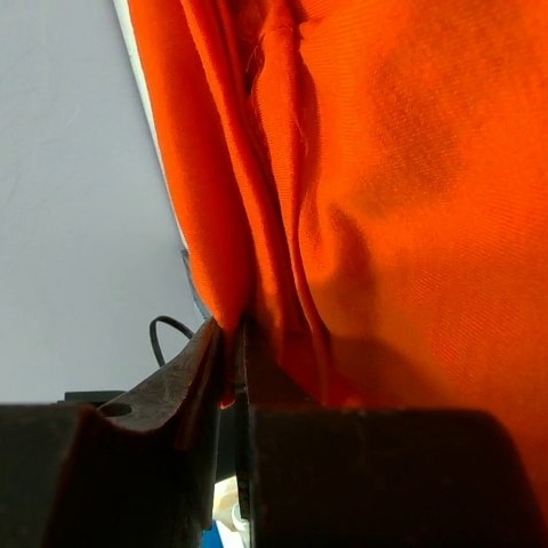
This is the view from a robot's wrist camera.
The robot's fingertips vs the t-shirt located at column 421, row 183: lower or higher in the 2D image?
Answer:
lower
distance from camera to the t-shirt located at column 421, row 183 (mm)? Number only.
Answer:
82
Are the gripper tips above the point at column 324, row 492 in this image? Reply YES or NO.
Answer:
YES
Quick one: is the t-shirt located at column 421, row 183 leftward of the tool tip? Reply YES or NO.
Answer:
NO
